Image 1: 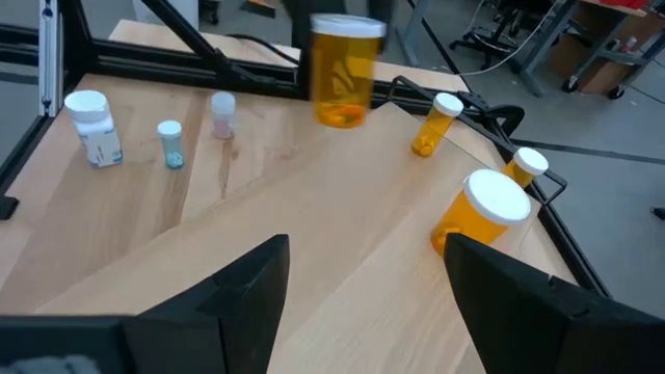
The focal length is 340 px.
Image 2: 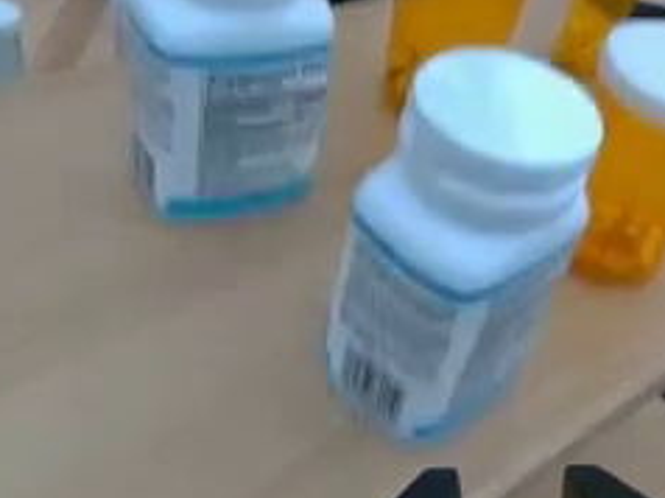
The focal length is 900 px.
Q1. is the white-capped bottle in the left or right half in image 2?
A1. right

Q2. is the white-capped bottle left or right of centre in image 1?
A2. left

